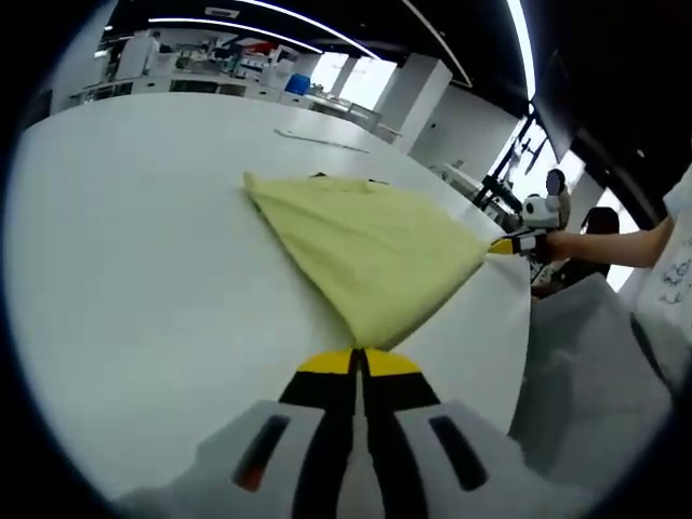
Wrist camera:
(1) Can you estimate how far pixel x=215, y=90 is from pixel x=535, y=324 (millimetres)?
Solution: 3673 millimetres
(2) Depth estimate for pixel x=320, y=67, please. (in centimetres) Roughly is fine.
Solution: 565 centimetres
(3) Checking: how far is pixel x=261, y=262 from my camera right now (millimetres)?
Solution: 155 millimetres
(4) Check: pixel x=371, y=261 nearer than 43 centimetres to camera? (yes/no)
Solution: yes
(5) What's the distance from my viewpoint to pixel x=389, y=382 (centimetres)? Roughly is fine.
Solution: 8 centimetres
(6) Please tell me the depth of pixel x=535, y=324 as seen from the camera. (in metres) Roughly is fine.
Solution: 0.29 metres
